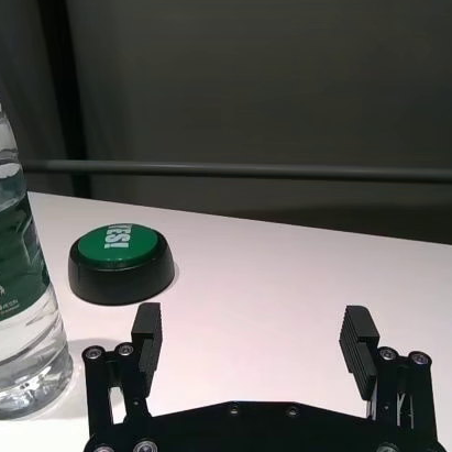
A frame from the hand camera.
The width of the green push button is 83 millimeters.
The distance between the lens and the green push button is 327 millimeters.
